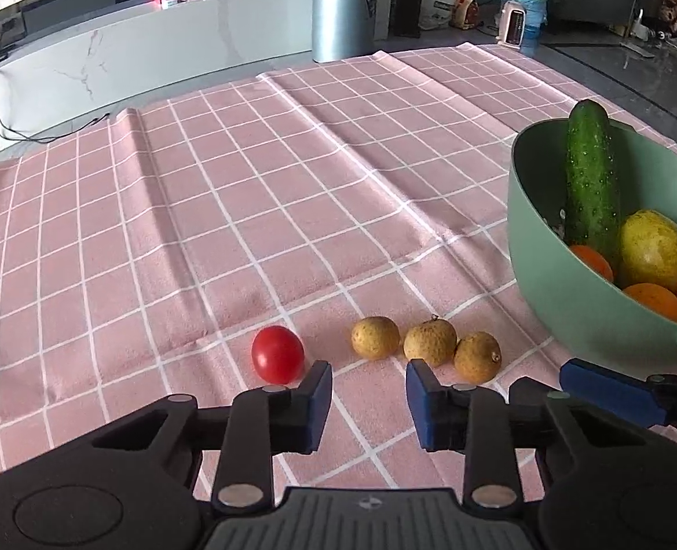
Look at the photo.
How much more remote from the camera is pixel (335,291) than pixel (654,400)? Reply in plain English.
13.2 centimeters behind.
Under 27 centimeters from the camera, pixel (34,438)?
yes
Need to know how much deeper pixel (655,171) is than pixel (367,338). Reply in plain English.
Pixel (655,171) sits 4.7 centimeters further back.
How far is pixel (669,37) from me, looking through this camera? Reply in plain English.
Looks like 304.2 centimeters.
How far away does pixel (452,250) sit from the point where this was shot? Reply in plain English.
I'd say 28.1 centimeters.
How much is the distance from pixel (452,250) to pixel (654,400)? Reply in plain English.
Around 17.2 centimeters.
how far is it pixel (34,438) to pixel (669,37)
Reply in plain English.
Estimated: 532.1 centimeters.
